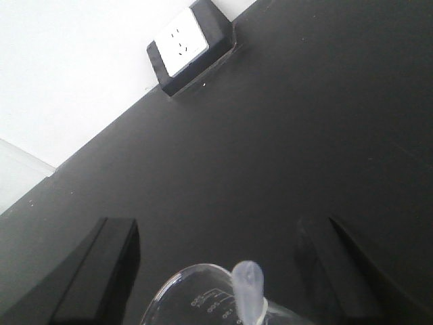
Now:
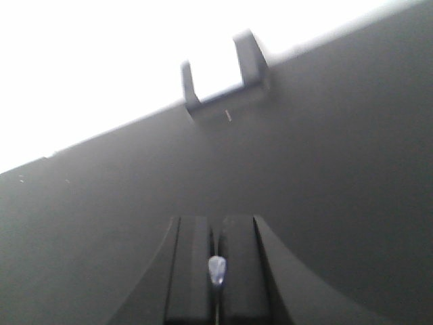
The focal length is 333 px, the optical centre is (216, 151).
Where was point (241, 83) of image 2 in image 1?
[206, 47]
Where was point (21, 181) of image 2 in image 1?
[32, 205]
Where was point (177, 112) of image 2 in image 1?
[155, 94]
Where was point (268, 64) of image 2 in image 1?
[229, 18]
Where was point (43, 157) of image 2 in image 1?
[46, 177]
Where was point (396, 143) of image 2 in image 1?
[367, 58]
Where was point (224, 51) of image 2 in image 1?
[181, 19]
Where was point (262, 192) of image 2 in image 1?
[248, 148]
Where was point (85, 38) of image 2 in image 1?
[42, 48]
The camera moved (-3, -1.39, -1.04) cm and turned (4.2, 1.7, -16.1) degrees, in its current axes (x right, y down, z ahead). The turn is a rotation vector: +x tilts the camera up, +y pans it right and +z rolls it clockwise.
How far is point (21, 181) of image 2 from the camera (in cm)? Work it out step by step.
In image 1: (32, 205)
Lens distortion: small
Without the rotation = (32, 205) rotated by (-4.2, -1.7, 16.1) degrees = (6, 175)
Disparity in x = 6 - 21 = -15 px
Pixels from centre = 6 - 216 = -210 px
Depth = (focal length * move right - pixels from centre * move ahead) / disparity = (333 * (-3) - (-210) * (-1.04)) / (-15) = (-999 - 218.4) / (-15) = -1217.4 / (-15) = 81.2 cm
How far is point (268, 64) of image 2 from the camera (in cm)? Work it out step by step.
In image 1: (229, 18)
Lens distortion: small
Without the rotation = (229, 18) rotated by (-4.2, -1.7, 16.1) degrees = (251, 53)
Disparity in x = 251 - 268 = -17 px
Pixels from centre = 251 - 216 = 35 px
Depth = (focal length * move right - pixels from centre * move ahead) / disparity = (333 * (-3) - 35 * (-1.04)) / (-17) = (-999 - (-36.4)) / (-17) = -962.6 / (-17) = 56.6 cm
